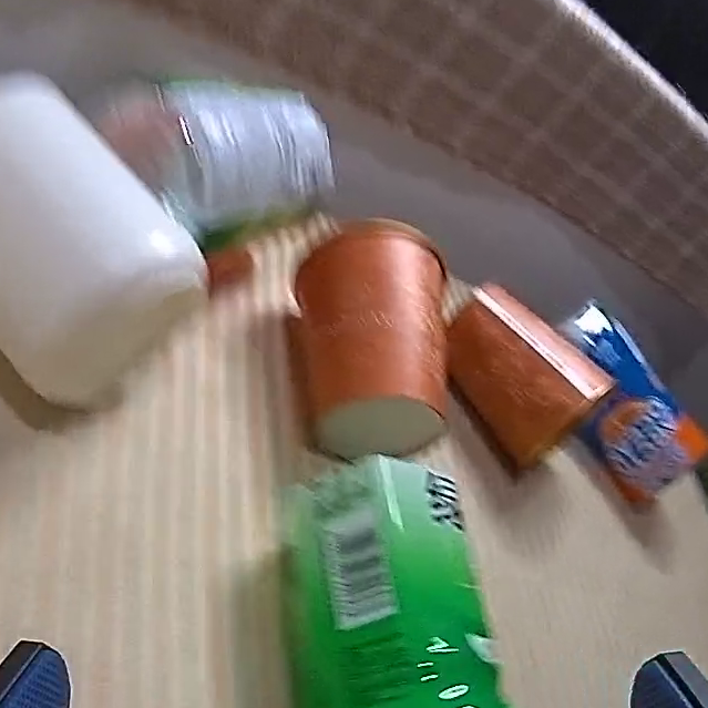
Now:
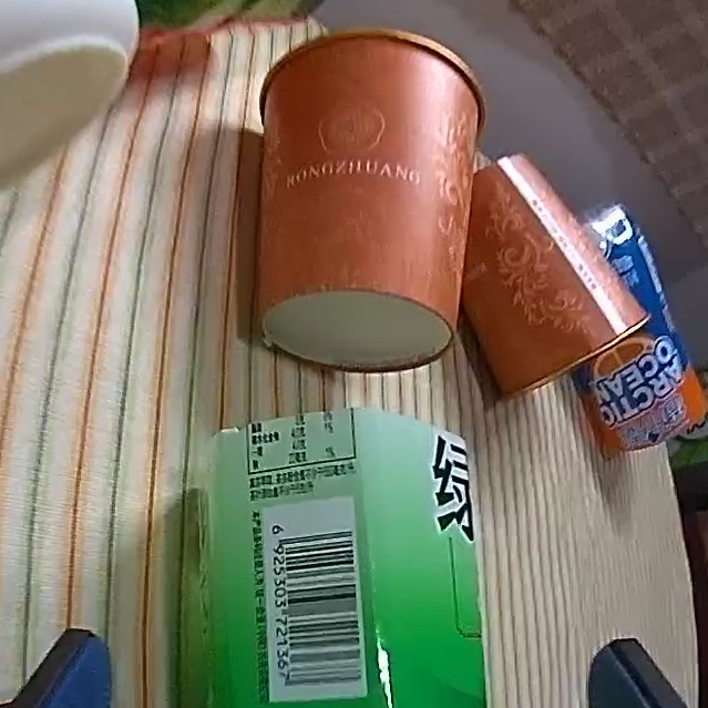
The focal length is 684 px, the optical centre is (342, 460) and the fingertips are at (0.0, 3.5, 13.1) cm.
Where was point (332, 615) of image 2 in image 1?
[370, 572]
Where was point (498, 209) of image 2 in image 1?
[481, 328]
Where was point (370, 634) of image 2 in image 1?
[396, 581]
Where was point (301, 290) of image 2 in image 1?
[336, 407]
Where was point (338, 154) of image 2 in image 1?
[344, 313]
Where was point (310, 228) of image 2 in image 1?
[335, 365]
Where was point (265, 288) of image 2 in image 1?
[316, 413]
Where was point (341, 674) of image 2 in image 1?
[380, 603]
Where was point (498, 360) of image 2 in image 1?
[512, 444]
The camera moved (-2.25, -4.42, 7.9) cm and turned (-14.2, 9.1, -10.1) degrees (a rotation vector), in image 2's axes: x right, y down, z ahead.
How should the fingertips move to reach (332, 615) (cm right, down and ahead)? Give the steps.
Match in image 1: (370, 572)
Lens distortion: small
Without the rotation = (370, 572) rotated by (14.2, -9.1, 10.1) degrees = (256, 396)
Shift in y = 396 - 615 = -219 px
Pixels from centre = 396 - 460 = -64 px
Depth = (focal length · move down - pixels from centre · move ahead) / shift = (684 · (-4.42) - (-64) · 7.9) / (-219) = (-3023.28 - (-505.6)) / (-219) = -2517.68 / (-219) = 11.5 cm
Right of the camera = (x - centre x) · depth / focal length = (332 - 342) · 11.5 / 684 = -0.2 cm
Down from the camera = (y - centre y) · depth / focal length = (615 - 460) · 11.5 / 684 = 2.6 cm
Offset = (right, down, depth) - fingertips = (-0.2, 2.6, 11.5) - (0.0, 3.5, 13.1) = (-0.2, -0.9, -1.6) cm
Between the fingers? maybe
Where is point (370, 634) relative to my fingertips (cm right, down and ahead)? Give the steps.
Match in image 1: (396, 581)
Lens distortion: small
Without the rotation = (396, 581) rotated by (14.2, -9.1, 10.1) degrees = (280, 409)
Shift in y = 409 - 634 = -225 px
Pixels from centre = 409 - 460 = -51 px
Depth = (focal length · move down - pixels from centre · move ahead) / shift = (684 · (-4.42) - (-51) · 7.9) / (-225) = (-3023.28 - (-402.9)) / (-225) = -2620.38 / (-225) = 11.6 cm
Right of the camera = (x - centre x) · depth / focal length = (370 - 342) · 11.6 / 684 = 0.5 cm
Down from the camera = (y - centre y) · depth / focal length = (634 - 460) · 11.6 / 684 = 3.0 cm
Offset = (right, down, depth) - fingertips = (0.5, 3.0, 11.6) - (0.0, 3.5, 13.1) = (0.5, -0.5, -1.5) cm
Between the fingers? yes
